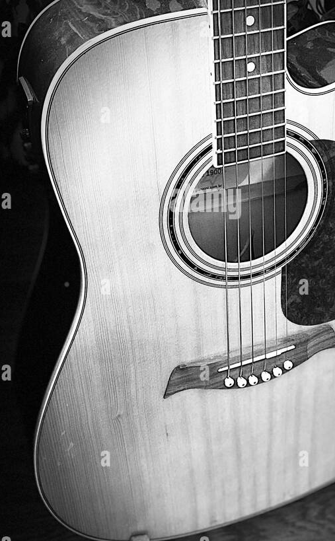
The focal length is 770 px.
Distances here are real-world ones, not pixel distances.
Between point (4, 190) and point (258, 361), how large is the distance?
0.35m

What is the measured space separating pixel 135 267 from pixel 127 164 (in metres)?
0.11

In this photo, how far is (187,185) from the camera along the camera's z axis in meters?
0.80

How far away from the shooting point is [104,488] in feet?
2.96

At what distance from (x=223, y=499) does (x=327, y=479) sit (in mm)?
143

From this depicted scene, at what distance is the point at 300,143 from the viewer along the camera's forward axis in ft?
2.71

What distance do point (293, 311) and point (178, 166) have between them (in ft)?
0.76

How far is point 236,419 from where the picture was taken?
36.4 inches

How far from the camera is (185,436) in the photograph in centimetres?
91

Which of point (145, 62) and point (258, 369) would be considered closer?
point (145, 62)

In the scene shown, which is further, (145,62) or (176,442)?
(176,442)

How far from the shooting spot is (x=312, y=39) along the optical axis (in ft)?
2.67

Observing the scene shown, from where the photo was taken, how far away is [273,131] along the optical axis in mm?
810

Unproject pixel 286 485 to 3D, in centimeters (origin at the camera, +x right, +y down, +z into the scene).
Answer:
(15, 27, 98)

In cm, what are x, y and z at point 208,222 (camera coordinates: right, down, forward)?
(4, -5, 83)

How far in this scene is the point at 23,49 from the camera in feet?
2.59

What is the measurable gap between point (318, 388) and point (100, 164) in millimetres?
395

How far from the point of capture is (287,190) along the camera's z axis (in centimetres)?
84

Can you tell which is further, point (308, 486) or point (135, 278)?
point (308, 486)

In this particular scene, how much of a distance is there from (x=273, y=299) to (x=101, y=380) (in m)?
0.21

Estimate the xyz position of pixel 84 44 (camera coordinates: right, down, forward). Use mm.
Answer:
(-79, -215, 724)
